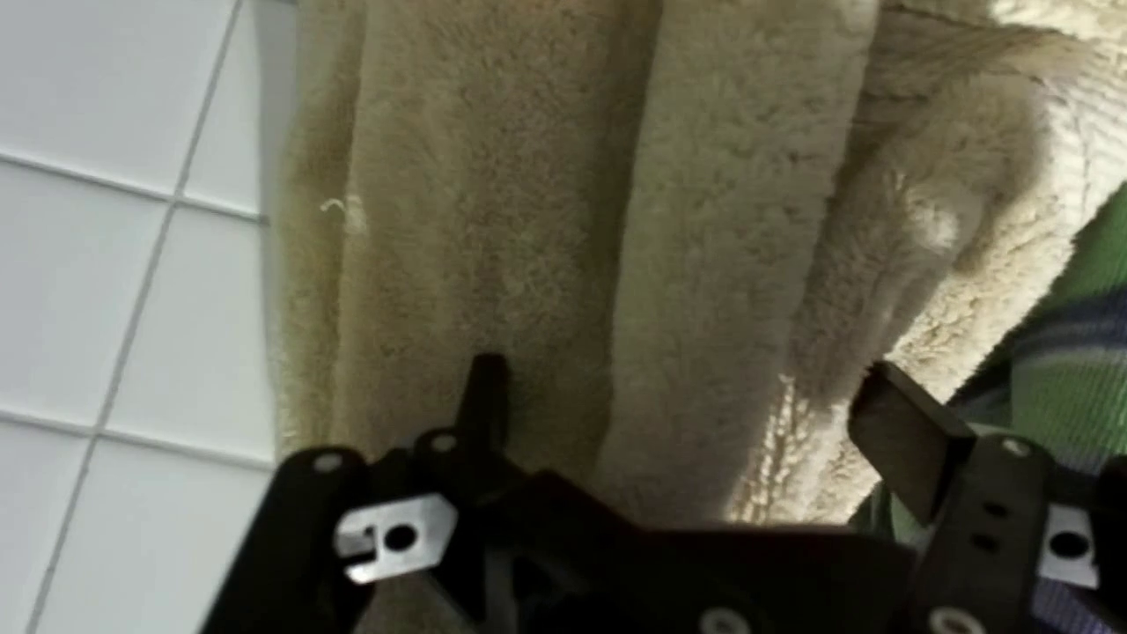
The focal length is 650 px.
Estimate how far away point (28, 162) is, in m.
0.19
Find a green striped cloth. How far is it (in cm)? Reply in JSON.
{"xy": [1071, 397], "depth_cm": 13.7}
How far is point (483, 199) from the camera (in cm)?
14.3
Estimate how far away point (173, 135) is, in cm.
19.7
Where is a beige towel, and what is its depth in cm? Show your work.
Location: (494, 194)
Endpoints: (274, 263), (1065, 263)
Size in pixels = 1065 - 274 = 791 px
True size: about 18.3 cm
Distance = focal length * true size / size in pixels = 650 * 18.3 / 791 = 15.0 cm
